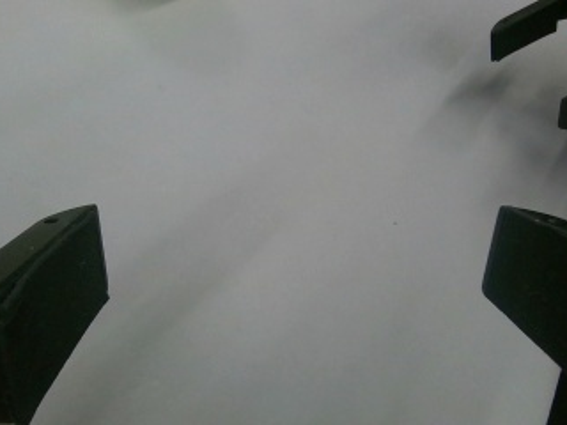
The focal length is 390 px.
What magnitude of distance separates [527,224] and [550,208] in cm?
21.4

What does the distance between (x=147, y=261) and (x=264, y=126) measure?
0.310 ft

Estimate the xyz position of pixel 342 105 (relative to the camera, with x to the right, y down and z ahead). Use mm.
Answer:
(35, -64, 233)

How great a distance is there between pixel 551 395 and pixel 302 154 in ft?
0.57

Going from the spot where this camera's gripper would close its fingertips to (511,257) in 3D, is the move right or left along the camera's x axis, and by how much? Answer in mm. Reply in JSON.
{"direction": "right", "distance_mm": 50}

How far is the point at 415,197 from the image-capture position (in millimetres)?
224

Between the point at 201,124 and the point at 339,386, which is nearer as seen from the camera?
the point at 339,386

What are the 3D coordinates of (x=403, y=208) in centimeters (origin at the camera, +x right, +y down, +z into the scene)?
(6.5, -0.2, 21.7)

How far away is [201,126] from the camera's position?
0.623 ft

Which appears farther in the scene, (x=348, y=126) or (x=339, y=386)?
(x=348, y=126)

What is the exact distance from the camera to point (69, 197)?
15.2cm

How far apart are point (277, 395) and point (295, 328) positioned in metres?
0.03

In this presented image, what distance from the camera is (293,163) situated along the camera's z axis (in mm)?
201

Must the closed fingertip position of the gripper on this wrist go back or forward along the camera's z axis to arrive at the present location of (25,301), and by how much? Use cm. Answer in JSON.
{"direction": "back", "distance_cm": 5.2}

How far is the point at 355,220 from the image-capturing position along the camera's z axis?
7.91 inches

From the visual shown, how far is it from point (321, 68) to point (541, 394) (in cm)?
21.1

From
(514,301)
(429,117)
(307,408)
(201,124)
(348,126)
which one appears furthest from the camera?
(429,117)

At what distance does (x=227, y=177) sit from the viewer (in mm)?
183

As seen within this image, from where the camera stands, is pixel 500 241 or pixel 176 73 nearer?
pixel 500 241

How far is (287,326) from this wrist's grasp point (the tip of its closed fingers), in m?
0.07

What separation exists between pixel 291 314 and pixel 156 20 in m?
0.17

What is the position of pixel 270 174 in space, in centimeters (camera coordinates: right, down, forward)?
(-0.7, -1.9, 19.3)

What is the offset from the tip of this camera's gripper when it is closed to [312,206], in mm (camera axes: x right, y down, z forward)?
(13, -5, 82)

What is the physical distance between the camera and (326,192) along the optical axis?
202mm

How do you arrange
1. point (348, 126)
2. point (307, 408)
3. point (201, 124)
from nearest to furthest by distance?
point (307, 408)
point (201, 124)
point (348, 126)

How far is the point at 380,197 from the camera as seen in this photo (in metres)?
0.21

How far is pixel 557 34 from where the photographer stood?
1.201 ft
